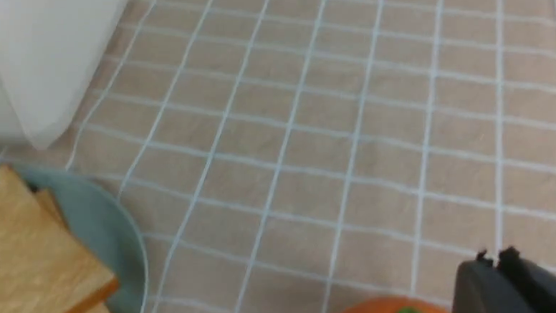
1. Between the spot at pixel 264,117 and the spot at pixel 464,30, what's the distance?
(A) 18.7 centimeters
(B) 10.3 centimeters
A
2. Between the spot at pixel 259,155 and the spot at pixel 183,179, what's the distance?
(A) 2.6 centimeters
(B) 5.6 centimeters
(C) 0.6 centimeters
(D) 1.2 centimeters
B
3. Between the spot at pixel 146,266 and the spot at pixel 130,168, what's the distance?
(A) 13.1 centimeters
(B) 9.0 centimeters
B
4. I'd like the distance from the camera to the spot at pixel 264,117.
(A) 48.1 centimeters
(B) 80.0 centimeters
A
